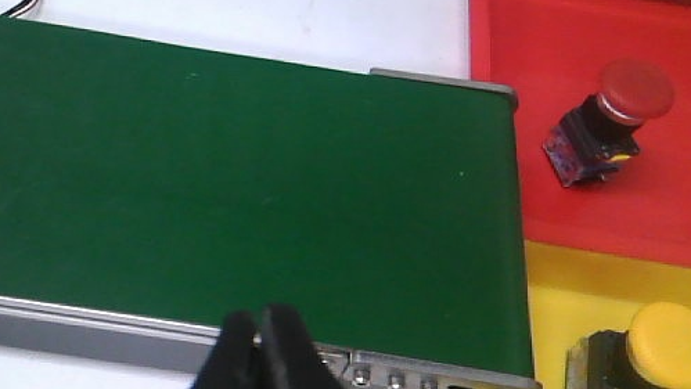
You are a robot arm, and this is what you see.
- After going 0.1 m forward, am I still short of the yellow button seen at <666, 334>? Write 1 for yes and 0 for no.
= 1
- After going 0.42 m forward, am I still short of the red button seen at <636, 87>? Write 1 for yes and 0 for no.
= 0
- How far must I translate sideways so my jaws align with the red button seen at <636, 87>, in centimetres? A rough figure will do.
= right by 19
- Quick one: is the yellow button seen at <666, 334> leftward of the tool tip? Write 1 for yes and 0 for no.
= 0
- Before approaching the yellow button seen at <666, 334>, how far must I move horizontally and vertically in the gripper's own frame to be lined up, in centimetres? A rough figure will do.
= right by 17 / down by 9
